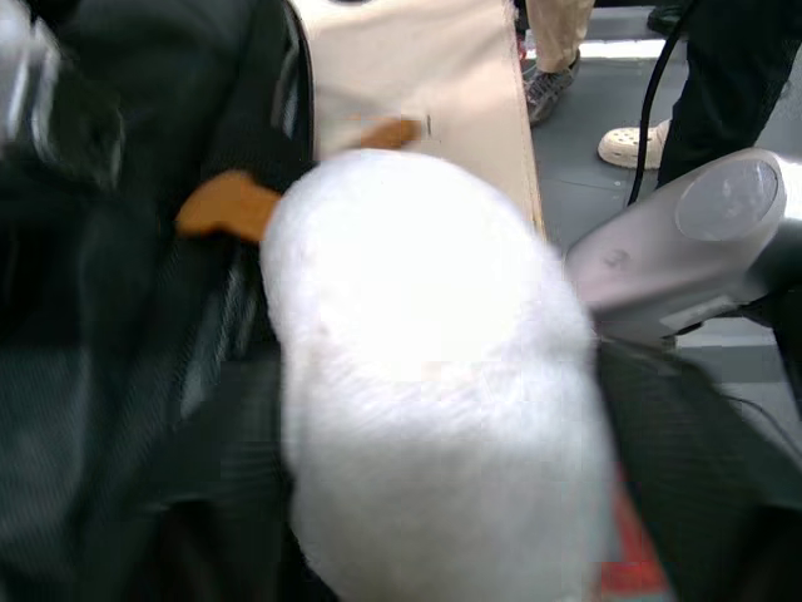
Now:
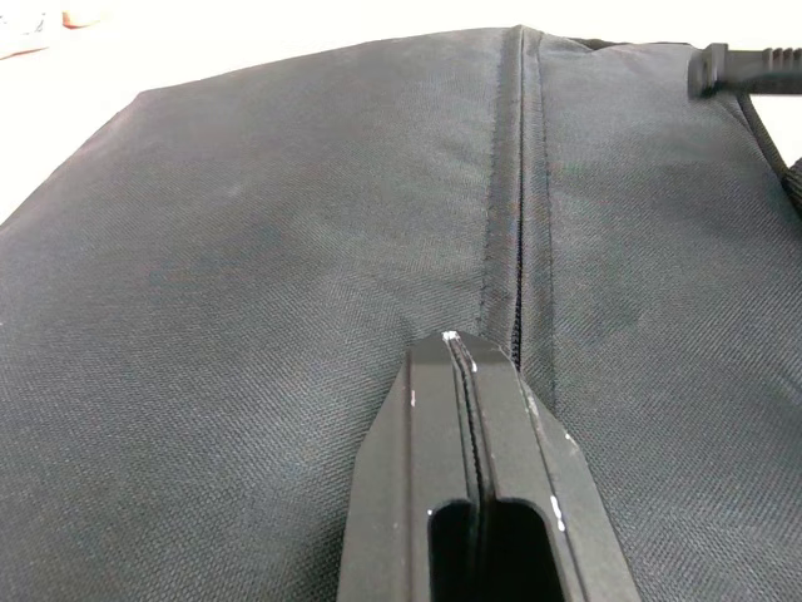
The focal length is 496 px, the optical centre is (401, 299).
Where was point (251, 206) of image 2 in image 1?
out of view
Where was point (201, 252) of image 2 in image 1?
out of view
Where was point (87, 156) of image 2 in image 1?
out of view
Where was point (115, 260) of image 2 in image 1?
out of view
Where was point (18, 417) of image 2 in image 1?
out of view
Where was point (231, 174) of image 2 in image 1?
out of view
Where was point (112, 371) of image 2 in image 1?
out of view
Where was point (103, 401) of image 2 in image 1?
out of view
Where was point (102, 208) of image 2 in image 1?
out of view
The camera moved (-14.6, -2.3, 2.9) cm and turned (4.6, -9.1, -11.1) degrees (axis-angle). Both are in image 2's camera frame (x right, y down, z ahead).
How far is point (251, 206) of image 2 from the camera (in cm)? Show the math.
In image 1: out of view, so can't triangulate
Depth by eye ≈ 13.6 cm
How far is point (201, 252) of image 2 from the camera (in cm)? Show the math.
In image 1: out of view, so can't triangulate
Depth by eye ≈ 12.4 cm
